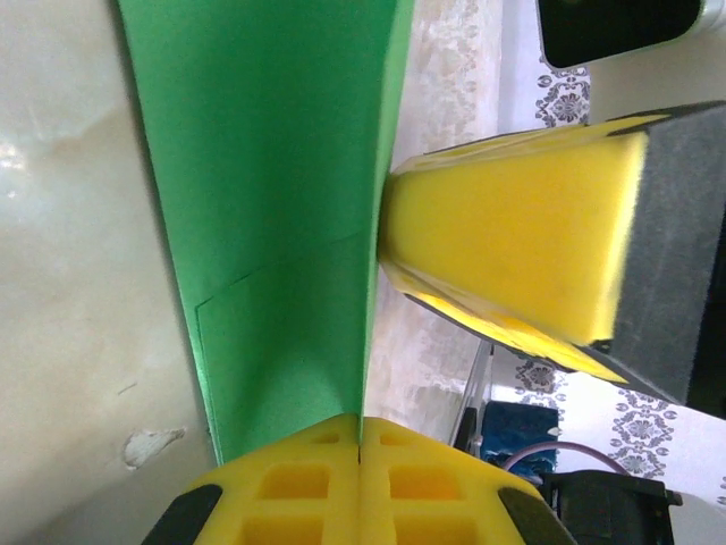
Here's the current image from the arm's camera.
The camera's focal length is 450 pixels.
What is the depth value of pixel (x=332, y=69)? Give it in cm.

6.6 cm

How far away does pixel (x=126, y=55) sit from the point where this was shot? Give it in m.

0.060 m

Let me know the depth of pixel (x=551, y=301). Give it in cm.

6.9 cm

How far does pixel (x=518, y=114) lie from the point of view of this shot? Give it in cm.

52.7 cm

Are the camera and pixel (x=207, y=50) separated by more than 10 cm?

nope

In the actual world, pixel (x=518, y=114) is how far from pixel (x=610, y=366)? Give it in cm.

52.1 cm

